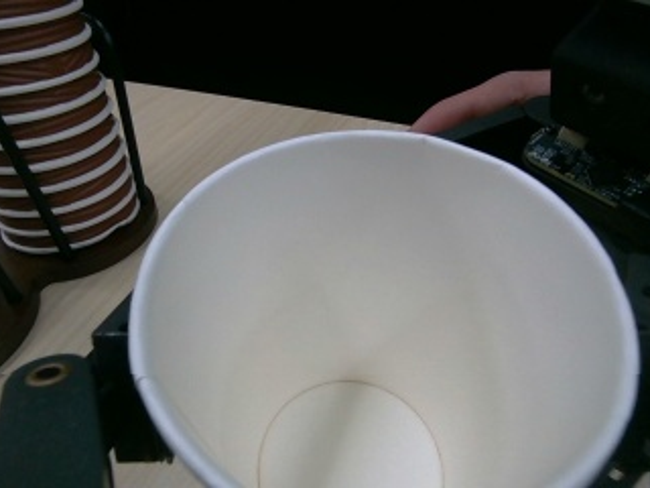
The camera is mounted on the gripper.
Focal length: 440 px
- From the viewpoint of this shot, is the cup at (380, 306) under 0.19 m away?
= yes
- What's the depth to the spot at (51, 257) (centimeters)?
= 26.9
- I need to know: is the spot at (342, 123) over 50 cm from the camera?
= no
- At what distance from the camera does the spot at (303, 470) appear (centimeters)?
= 10.9
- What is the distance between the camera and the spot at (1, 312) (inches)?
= 9.3
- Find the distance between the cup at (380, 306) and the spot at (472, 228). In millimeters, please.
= 28
